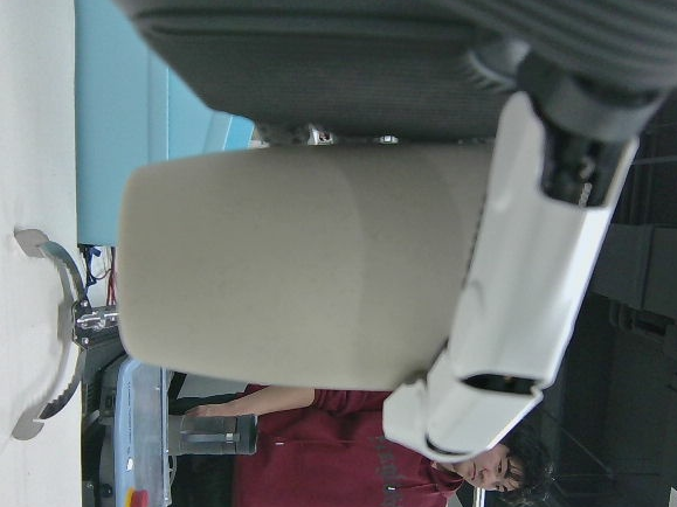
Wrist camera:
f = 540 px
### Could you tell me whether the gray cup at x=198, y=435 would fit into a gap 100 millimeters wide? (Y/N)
Y.

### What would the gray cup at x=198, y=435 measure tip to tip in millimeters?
134 millimeters.

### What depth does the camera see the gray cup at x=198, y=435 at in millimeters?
986 millimeters.

